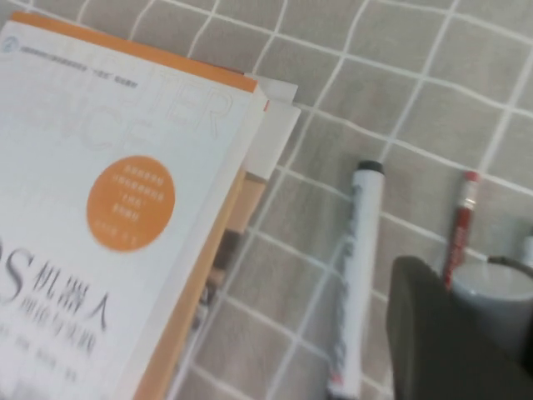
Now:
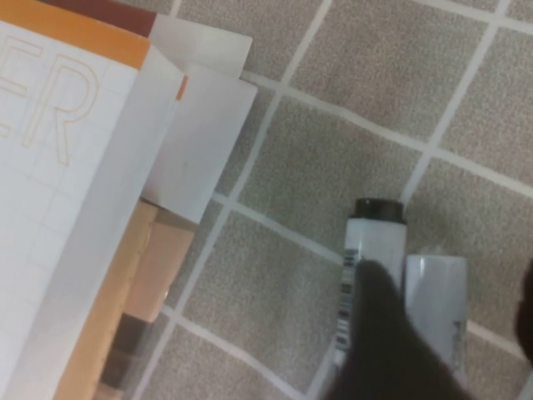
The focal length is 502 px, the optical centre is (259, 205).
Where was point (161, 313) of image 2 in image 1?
[245, 230]
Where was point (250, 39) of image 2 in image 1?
[296, 86]
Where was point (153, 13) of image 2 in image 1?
[240, 72]
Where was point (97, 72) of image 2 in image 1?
[231, 95]
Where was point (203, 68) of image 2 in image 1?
[270, 101]
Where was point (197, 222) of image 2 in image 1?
[267, 179]
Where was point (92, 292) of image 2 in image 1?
[222, 202]
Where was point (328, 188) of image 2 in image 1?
[339, 160]
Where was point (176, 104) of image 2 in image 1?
[263, 113]
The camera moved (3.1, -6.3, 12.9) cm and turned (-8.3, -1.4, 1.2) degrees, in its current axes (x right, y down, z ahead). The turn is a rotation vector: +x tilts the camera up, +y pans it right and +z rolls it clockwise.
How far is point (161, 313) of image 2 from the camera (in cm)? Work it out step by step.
Same point in image 1: (245, 230)
Lens distortion: small
Without the rotation = (245, 230) rotated by (8.3, 1.4, -1.2) degrees = (257, 157)
Disparity in y = 157 − 313 = -156 px
Pixels from centre = 157 − 205 = -48 px
Depth = (focal length × move down − pixels from centre × move ahead) ÷ disparity = (502 × (-6.3) − (-48) × 12.9) ÷ (-156) = (-3162.6 − (-619.2)) ÷ (-156) = -2543.4 ÷ (-156) = 16.3 cm
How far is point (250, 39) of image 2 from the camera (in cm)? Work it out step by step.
Same point in image 1: (296, 86)
Lens distortion: small
Without the rotation = (296, 86) rotated by (8.3, 1.4, -1.2) degrees = (307, 5)
Disparity in x = 307 − 250 = 57 px
Pixels from centre = 307 − 259 = 48 px
Depth = (focal length × move right − pixels from centre × move ahead) ÷ disparity = (502 × 3.1 − 48 × 12.9) ÷ 57 = (1556.2 − 619.2) ÷ 57 = 937 ÷ 57 = 16.4 cm
